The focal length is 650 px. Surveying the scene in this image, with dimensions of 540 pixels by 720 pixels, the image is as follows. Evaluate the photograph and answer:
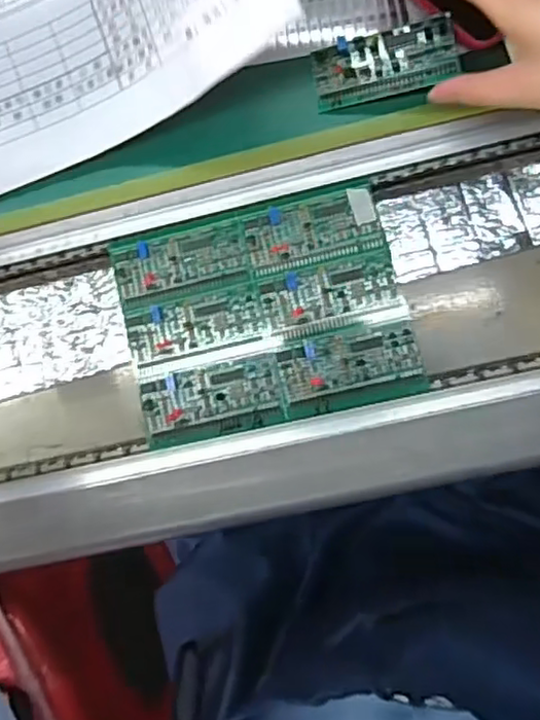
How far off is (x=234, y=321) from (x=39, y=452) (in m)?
0.221

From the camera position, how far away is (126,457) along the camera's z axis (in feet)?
1.331

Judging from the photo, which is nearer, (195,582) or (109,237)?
(109,237)

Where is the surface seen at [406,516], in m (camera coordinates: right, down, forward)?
(0.096, 0.106, 0.537)

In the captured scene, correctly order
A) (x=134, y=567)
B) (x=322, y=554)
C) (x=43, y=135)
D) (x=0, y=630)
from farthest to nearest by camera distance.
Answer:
(x=134, y=567) → (x=0, y=630) → (x=322, y=554) → (x=43, y=135)

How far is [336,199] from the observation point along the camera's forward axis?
394 millimetres

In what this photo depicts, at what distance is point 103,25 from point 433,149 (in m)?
0.214

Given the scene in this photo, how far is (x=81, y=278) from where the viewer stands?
0.498 meters

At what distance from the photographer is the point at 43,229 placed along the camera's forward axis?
0.394 m

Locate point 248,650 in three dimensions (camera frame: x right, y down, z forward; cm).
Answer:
(-2.0, 19.6, 52.5)

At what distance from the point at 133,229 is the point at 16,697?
0.520 metres

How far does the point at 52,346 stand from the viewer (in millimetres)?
506

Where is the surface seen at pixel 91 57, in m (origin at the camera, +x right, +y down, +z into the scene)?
(-0.110, -0.185, 0.363)

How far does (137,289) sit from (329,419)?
0.450 ft

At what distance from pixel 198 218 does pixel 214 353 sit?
0.083 meters

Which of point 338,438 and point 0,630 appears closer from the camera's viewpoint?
point 338,438

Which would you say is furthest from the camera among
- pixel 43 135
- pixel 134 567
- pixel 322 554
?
pixel 134 567

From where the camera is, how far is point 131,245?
1.301ft

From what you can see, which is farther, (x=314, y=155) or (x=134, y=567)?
(x=134, y=567)

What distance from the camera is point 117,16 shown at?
1.147ft

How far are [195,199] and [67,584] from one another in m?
0.556

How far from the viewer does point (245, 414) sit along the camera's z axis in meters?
0.404

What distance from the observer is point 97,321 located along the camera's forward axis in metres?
0.502
